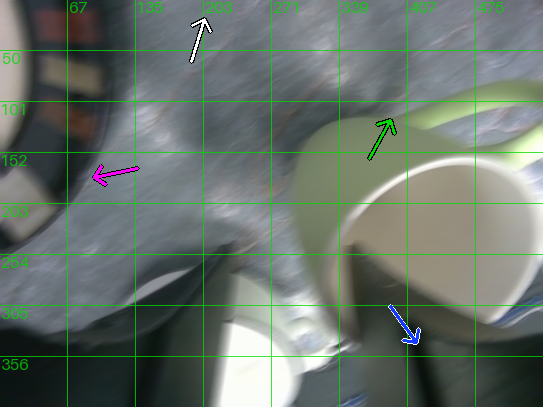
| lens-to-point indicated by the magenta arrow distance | 193 mm |
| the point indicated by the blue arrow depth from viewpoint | 66 mm |
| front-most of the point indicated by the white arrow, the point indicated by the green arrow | the point indicated by the green arrow |
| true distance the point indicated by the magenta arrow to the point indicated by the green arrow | 148 mm |
